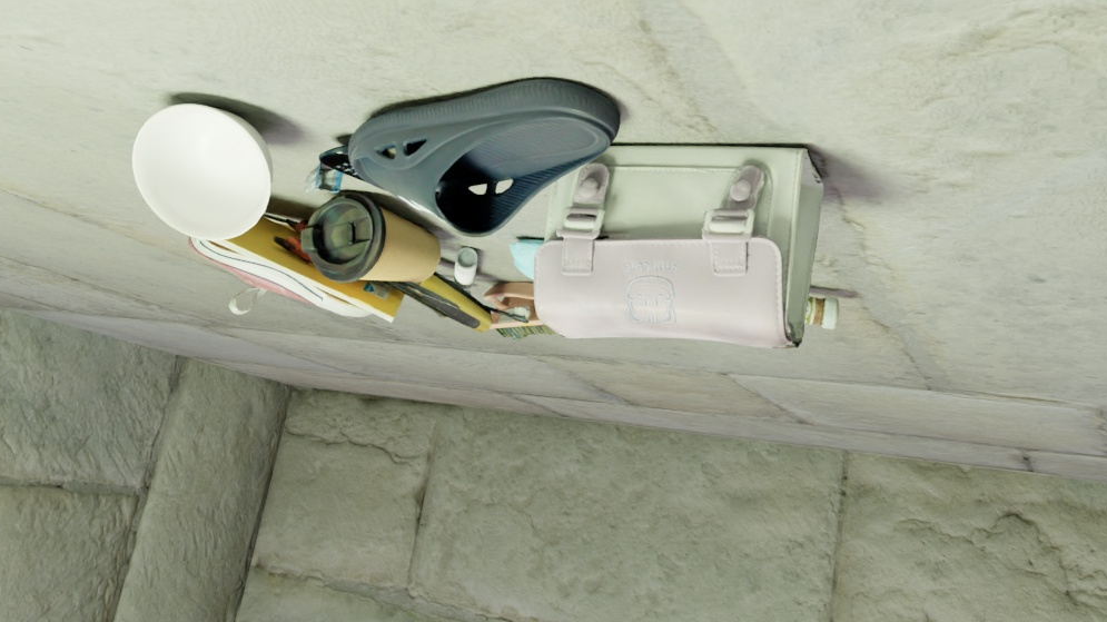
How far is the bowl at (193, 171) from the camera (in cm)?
86.6
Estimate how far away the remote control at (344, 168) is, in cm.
90.5
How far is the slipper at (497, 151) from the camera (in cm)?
77.0
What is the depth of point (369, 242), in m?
1.02
